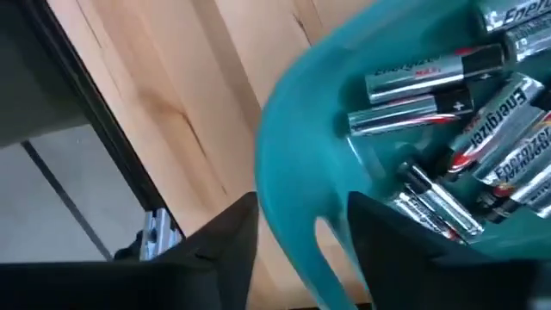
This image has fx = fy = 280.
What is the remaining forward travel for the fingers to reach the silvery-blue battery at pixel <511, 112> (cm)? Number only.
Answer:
1.2
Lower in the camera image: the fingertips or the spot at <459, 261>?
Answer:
the spot at <459, 261>
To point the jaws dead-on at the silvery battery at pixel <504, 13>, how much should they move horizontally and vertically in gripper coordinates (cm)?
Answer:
right: 6.9 and up: 6.8
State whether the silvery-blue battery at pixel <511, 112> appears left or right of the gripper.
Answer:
right
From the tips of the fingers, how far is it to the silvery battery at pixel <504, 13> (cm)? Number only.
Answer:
9.9
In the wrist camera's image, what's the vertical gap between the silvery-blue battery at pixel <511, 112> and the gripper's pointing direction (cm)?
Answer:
up: 3.3
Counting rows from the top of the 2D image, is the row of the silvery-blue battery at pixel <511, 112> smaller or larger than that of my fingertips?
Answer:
smaller
